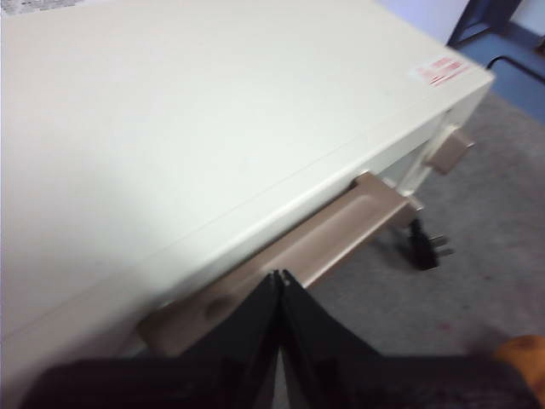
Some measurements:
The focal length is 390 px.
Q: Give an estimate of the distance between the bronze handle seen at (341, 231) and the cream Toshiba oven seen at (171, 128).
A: 9.3 cm
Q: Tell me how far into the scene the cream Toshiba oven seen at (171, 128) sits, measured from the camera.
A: 18.0 cm
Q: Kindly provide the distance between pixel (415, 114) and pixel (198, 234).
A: 15.1 cm
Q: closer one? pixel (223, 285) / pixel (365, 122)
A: pixel (223, 285)
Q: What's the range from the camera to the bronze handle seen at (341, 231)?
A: 18.1 cm
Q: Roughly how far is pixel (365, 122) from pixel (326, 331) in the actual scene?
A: 14.9 cm
